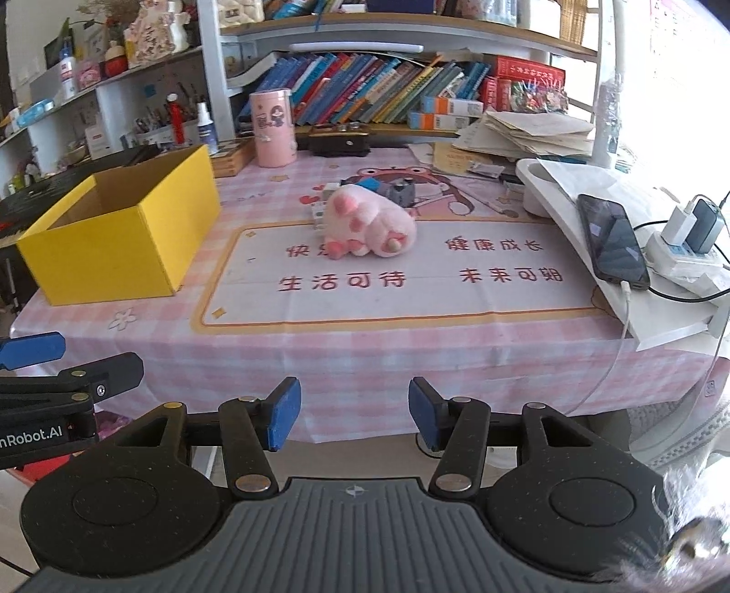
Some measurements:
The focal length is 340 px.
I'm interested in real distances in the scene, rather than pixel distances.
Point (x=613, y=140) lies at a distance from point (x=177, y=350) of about 74.4 cm.
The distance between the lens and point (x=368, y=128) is 66.9 cm.
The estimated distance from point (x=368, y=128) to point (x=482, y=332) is 55.5 cm.
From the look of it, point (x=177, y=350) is 30.5 cm from the camera.
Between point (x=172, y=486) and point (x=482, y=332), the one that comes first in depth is point (x=172, y=486).
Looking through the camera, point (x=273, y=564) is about 3.7 cm away.
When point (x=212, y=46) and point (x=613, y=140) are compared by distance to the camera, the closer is point (x=613, y=140).
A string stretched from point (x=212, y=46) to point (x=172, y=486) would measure 83.0 cm.
